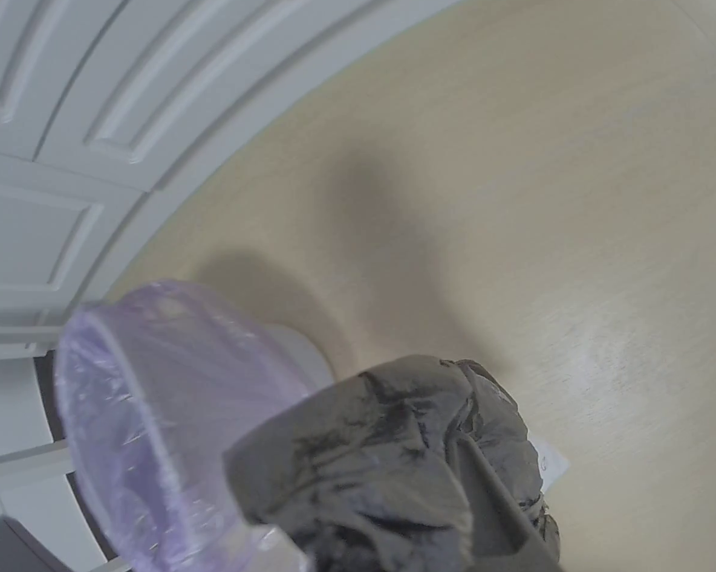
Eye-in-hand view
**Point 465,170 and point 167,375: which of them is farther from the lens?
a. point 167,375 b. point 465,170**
b

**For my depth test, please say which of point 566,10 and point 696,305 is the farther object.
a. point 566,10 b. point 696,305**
a

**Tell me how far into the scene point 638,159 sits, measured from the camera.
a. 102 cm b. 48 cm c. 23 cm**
c

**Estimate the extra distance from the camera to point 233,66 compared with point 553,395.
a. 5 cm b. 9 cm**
a

